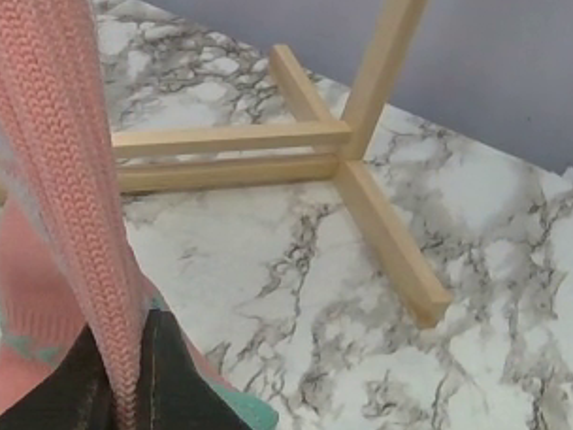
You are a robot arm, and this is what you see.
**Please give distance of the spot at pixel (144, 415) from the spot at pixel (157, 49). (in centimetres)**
About 54 cm, straight-line.

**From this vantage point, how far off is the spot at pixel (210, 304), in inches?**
16 in.

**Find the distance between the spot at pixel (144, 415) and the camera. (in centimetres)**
Somewhere near 9 cm.

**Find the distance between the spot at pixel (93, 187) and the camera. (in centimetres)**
Close to 10 cm.

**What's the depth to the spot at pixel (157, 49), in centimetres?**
Somewhere near 60 cm.

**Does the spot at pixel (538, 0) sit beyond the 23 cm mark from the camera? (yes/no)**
yes

